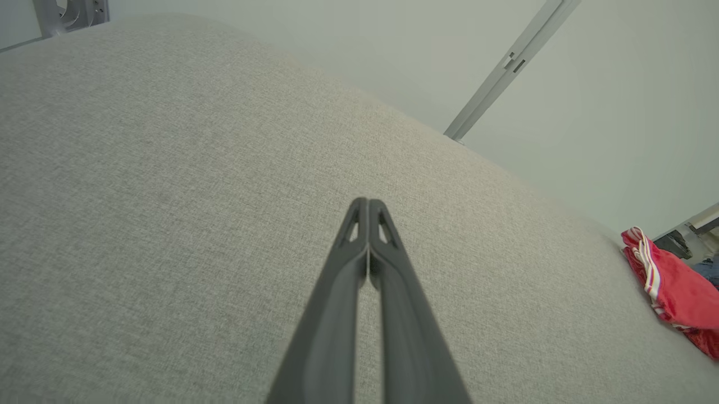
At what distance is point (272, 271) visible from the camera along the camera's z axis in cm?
17.9

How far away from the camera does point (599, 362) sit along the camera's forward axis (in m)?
0.25

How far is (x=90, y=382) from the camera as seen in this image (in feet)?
0.38

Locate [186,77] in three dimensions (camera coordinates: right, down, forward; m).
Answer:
(-0.169, -0.113, 0.265)

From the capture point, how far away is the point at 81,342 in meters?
0.12

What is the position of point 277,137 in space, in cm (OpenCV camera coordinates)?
(-7.6, -5.1, 25.9)

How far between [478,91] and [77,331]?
0.81 meters

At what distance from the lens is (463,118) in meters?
0.76

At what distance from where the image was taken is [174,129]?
217 mm

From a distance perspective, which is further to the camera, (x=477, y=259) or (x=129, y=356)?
(x=477, y=259)

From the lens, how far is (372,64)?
68.4 centimetres

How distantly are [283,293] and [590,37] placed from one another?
0.84 metres

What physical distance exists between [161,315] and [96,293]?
0.108 ft

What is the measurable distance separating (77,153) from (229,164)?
9.3cm

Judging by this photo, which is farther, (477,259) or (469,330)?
(477,259)

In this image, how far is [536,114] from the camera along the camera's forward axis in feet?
2.43

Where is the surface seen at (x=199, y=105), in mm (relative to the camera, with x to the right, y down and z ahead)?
(-143, -78, 245)

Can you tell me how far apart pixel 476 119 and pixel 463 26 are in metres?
0.24

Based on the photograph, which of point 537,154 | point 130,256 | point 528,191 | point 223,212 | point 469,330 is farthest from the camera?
point 537,154

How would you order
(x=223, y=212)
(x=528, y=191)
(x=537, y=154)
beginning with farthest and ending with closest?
(x=537, y=154)
(x=528, y=191)
(x=223, y=212)

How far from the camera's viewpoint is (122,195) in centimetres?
16.7

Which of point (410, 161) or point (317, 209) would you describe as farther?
point (410, 161)

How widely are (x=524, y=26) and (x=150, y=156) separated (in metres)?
0.75
